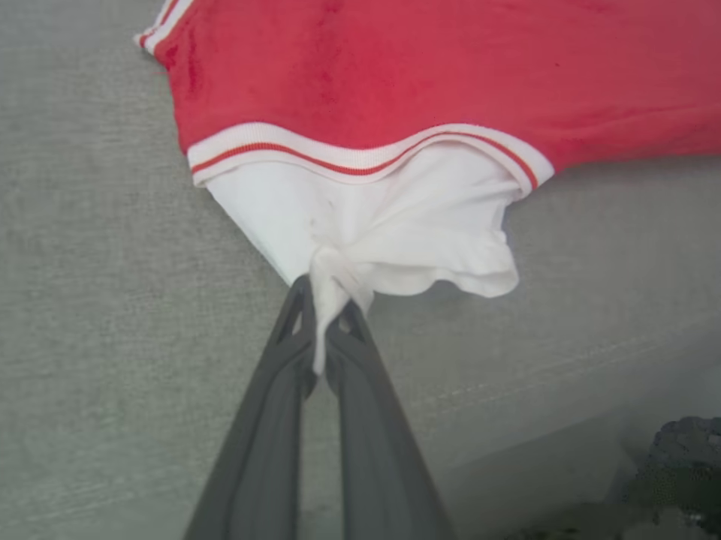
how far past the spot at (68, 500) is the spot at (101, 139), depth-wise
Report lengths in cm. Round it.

3 cm

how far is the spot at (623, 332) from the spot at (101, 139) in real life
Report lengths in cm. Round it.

27 cm

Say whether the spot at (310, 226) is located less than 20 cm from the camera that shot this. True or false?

true

